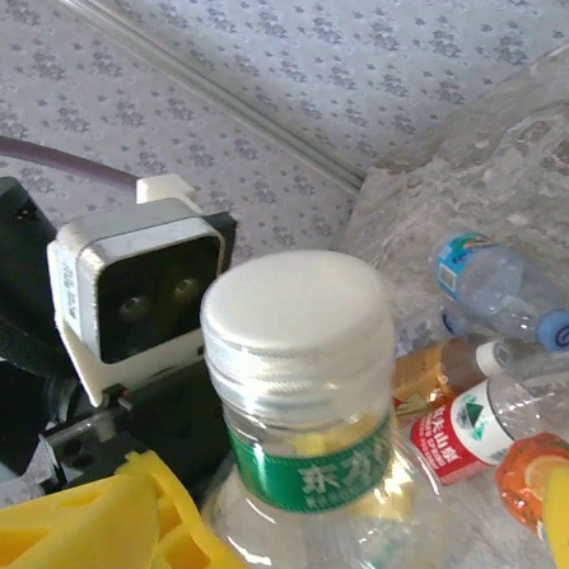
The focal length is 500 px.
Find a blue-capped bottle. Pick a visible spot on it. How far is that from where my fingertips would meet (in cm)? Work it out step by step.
Where the fingertips would meet: pixel (351, 494), depth ≈ 9.3 cm
Blue-capped bottle: pixel (480, 273), depth ≈ 45.2 cm
Forward = object depth - fingertip depth = 45.2 - 9.3 = 35.9 cm
Right of the fingertips ≈ 12.2 cm
Down from the fingertips ≈ -6.5 cm
Total distance = √(forward² + right² + down²) = √(35.9² + 12.2² + (-6.5)²) = 38.5 cm
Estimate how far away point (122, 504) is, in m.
0.081
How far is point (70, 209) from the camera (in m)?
0.758
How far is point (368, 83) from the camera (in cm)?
78.1
